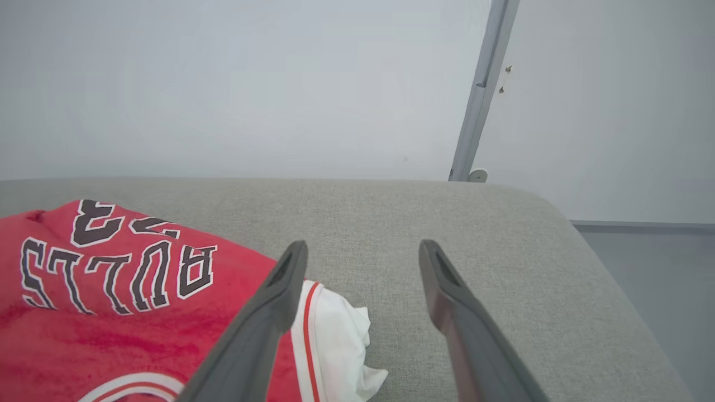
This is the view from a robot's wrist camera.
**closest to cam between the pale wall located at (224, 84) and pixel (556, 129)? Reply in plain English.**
Of pixel (556, 129) and the pale wall located at (224, 84), the one nearer the lens is the pale wall located at (224, 84).

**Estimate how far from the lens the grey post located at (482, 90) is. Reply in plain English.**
The distance from the camera to the grey post located at (482, 90) is 53.7 cm.

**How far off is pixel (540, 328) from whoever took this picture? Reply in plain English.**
In this image, the depth of pixel (540, 328) is roughly 24.8 cm.

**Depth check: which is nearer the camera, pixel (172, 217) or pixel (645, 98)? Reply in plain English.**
Of the two, pixel (172, 217) and pixel (645, 98), the one nearest the camera is pixel (172, 217).

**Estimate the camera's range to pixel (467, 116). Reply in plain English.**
The distance from the camera to pixel (467, 116) is 55.4 cm.

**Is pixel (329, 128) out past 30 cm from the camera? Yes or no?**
yes

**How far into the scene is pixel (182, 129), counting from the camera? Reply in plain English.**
Pixel (182, 129) is at a depth of 53.4 cm.

